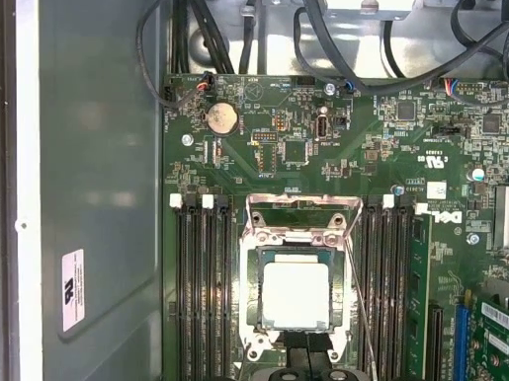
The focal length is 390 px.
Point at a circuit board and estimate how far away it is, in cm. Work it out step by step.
Location: (418, 147)
Opposite edges: (381, 97), (381, 376)
Size in pixels = 376 - 97 = 279 px
Actual size ≈ 19.5 cm
Distance = focal length * actual size / size in pixels = 390 * 19.5 / 279 = 27.3 cm
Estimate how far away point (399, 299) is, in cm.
27.1
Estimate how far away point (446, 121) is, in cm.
26.8
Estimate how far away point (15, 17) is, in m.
0.12
